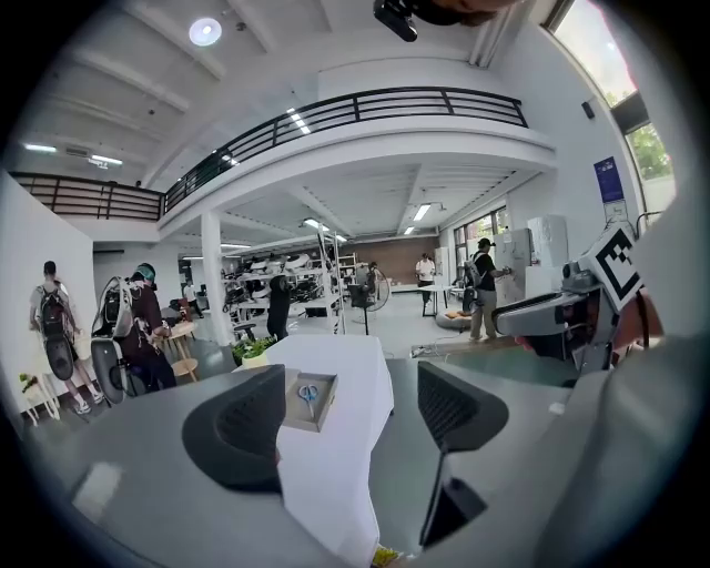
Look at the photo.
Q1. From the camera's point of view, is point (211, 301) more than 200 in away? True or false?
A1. false

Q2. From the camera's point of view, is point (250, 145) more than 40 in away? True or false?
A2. true

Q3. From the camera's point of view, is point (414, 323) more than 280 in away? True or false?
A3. false

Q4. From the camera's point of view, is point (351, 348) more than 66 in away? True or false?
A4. false

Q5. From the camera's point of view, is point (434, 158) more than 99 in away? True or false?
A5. false

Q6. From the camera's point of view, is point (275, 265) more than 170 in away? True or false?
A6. false

